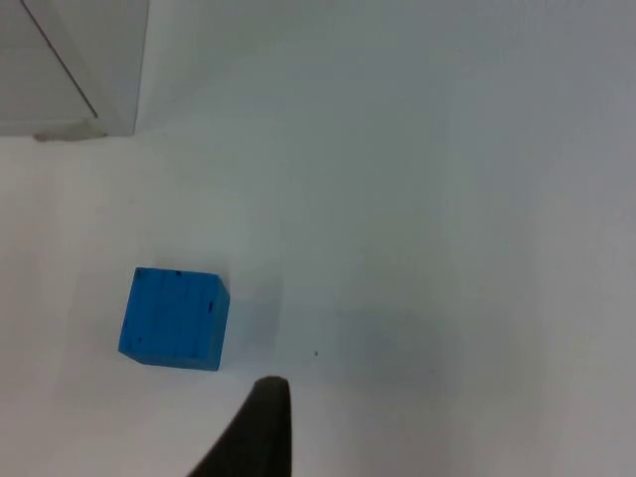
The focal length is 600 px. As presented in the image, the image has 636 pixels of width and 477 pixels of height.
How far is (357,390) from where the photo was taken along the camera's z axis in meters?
0.379

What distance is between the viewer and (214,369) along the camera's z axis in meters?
0.378

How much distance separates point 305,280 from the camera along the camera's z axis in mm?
406

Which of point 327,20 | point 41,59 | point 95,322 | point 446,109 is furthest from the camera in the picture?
point 327,20

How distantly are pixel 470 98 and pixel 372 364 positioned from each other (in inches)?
8.39

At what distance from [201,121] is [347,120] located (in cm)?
10.9

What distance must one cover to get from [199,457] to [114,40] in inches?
11.10

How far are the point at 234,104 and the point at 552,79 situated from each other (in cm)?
23.8

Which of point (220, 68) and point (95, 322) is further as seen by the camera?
point (220, 68)

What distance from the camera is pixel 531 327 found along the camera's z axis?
15.34 inches

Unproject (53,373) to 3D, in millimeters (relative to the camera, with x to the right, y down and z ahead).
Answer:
(-168, 75, 390)

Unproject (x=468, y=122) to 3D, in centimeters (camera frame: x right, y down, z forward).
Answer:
(11.1, -9.8, 44.5)

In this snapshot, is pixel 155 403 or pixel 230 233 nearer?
pixel 155 403

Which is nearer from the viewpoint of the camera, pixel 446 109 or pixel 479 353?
pixel 479 353

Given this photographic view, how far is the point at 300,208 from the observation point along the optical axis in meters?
0.425

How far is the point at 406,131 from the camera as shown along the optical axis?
1.460 ft

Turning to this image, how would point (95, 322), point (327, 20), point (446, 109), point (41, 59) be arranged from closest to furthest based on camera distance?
point (41, 59) < point (95, 322) < point (446, 109) < point (327, 20)

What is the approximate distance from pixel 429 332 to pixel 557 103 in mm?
201

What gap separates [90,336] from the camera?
397mm

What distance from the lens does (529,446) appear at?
14.33 inches

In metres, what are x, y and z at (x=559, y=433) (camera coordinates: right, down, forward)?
(0.146, 0.107, 0.366)

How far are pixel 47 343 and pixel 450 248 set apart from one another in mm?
273

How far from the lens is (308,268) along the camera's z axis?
40.9 cm
